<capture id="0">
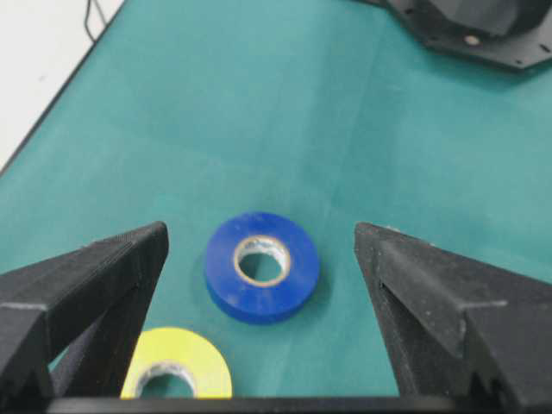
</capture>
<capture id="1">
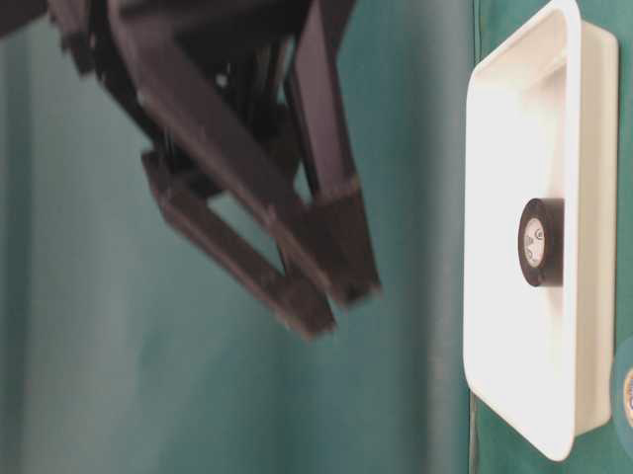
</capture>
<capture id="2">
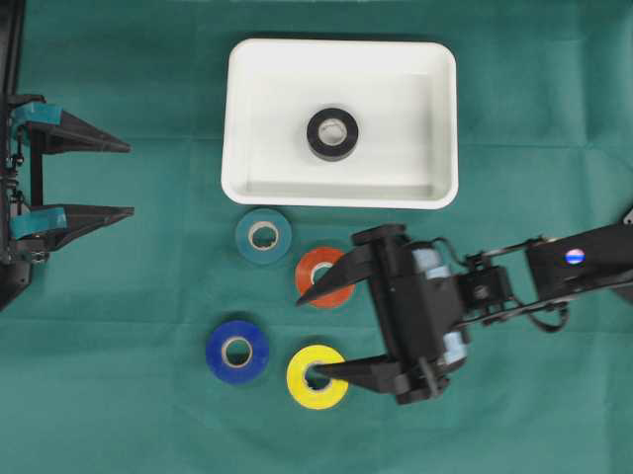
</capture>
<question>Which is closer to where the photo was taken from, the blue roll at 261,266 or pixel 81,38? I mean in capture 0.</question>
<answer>The blue roll at 261,266.</answer>
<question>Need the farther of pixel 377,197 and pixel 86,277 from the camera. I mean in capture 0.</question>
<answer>Pixel 377,197.</answer>
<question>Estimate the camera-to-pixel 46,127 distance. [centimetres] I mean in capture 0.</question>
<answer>41.0 cm.</answer>
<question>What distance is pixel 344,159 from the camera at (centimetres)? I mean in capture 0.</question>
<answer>42.5 cm.</answer>
